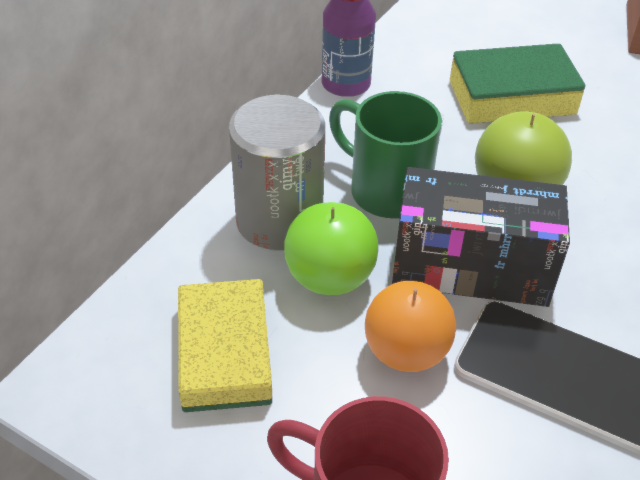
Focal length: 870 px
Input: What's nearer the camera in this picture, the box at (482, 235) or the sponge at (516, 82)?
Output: The box
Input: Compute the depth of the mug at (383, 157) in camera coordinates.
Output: 27.8 in
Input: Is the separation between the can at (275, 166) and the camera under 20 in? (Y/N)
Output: N
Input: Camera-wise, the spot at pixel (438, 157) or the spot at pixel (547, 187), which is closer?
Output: The spot at pixel (547, 187)
